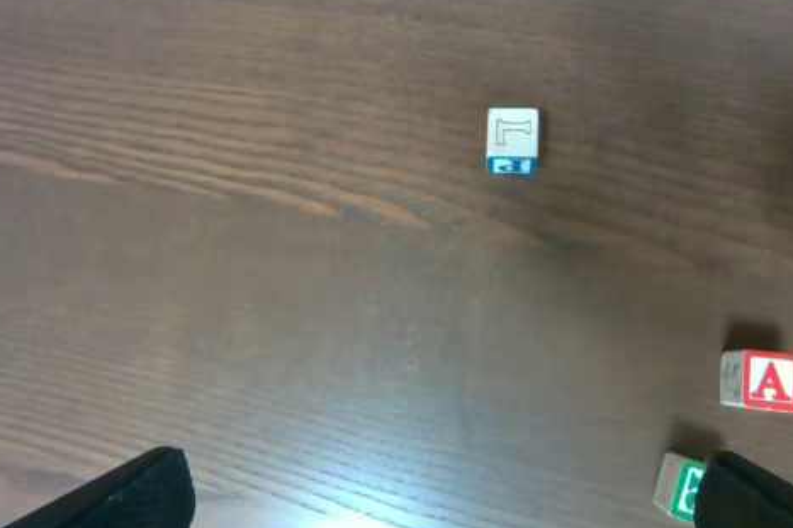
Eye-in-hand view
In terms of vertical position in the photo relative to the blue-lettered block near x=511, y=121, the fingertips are further down.
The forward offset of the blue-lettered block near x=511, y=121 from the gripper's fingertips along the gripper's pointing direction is 262 mm.
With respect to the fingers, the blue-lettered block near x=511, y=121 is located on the right.
